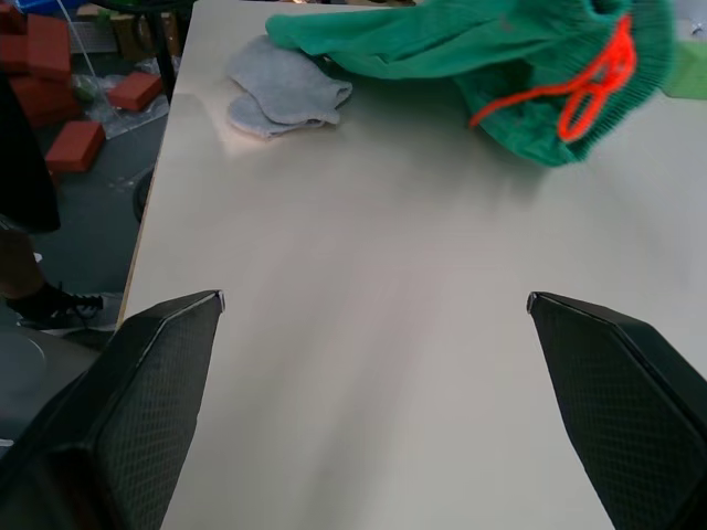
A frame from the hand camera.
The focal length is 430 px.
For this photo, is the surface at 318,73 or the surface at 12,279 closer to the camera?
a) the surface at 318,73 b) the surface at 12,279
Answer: a) the surface at 318,73
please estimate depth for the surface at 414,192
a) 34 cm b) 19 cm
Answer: a) 34 cm
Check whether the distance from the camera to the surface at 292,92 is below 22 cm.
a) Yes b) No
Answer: b) No
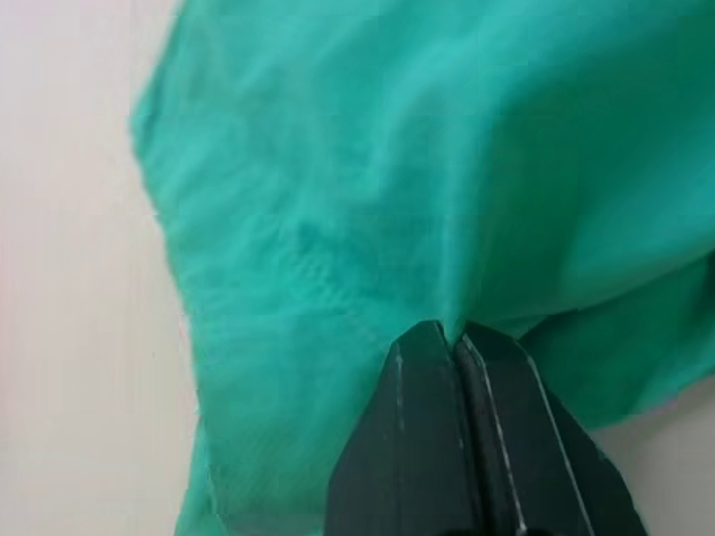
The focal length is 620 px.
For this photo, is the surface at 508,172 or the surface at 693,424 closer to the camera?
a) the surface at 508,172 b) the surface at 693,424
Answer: a) the surface at 508,172
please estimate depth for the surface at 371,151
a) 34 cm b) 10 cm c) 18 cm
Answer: b) 10 cm
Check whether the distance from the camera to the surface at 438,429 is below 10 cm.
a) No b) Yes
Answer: b) Yes
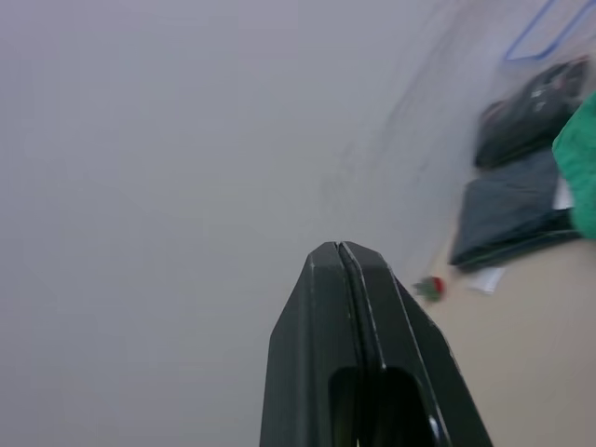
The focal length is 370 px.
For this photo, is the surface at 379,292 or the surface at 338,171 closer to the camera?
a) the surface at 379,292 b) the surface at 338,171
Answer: a) the surface at 379,292
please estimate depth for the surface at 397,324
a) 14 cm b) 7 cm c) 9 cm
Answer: b) 7 cm
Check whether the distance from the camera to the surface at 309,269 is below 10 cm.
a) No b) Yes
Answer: b) Yes
